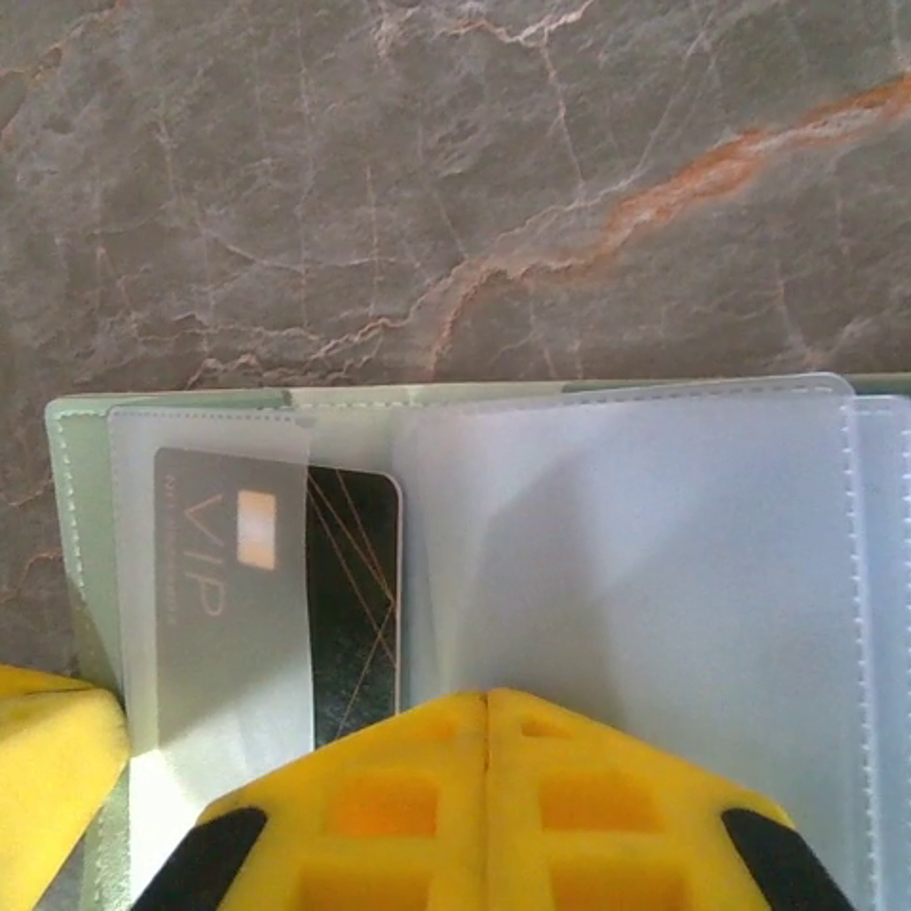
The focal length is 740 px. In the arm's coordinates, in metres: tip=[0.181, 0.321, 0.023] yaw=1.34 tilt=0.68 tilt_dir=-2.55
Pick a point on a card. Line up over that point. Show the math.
Card: pixel (266, 572)
Spot straight below the gripper: (528, 706)
Error right in the image ≈ -0.041 m
Error up in the image ≈ 0.016 m
Image right, in the arm's axes = (cos(yaw), sin(yaw)) = (cos(1.34), sin(1.34)) = (0.229, 0.973)
Image up, in the arm's axes = (-sin(yaw), cos(yaw)) = (-0.973, 0.229)
Move = error right × image right + error up × image up = -0.041 × (0.229, 0.973) + 0.016 × (-0.973, 0.229) = (-0.025, -0.036) m
Target = tip + move = (0.181, 0.321) + (-0.025, -0.036) = (0.156, 0.285) m
Length of the move = √((-0.025)² + (-0.036)²) = 0.044 m
Lined up already (within 0.02 m)? 0.044 ≥ 0.02, so no
